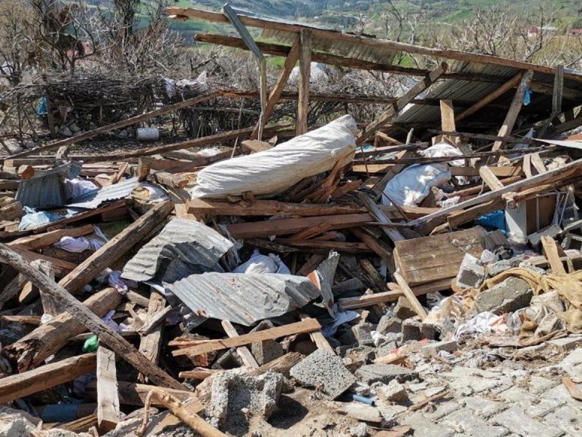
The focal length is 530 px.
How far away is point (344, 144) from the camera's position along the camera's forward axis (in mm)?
6247

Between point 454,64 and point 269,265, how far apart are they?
5053 mm

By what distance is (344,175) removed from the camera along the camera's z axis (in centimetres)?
778

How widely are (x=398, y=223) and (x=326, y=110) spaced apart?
7736 millimetres

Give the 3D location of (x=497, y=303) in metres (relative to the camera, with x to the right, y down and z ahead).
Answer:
(2.03, 0.83, 5.12)

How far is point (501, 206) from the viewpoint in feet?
23.2

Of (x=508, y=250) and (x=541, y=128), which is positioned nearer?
(x=508, y=250)

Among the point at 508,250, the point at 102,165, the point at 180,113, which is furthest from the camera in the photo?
the point at 180,113

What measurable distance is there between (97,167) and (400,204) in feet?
15.7

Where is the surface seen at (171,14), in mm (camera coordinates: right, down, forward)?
(-1298, -2232, 5861)

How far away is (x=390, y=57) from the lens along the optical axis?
7612 millimetres

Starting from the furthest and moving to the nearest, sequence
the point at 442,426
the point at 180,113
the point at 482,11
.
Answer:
the point at 482,11, the point at 180,113, the point at 442,426

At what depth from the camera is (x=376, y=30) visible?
22.9 m

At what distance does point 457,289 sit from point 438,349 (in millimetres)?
1767

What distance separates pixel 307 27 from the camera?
6626 millimetres

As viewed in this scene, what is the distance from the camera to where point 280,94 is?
7.52 metres

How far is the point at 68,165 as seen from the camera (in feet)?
23.3

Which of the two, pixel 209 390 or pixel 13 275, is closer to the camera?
pixel 209 390

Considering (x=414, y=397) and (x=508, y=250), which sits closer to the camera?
(x=414, y=397)

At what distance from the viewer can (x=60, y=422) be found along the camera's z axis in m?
4.12

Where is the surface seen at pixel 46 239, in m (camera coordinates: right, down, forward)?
(-2.58, 0.22, 5.72)

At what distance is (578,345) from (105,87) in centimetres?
1311

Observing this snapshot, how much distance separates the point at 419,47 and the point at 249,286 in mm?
4298
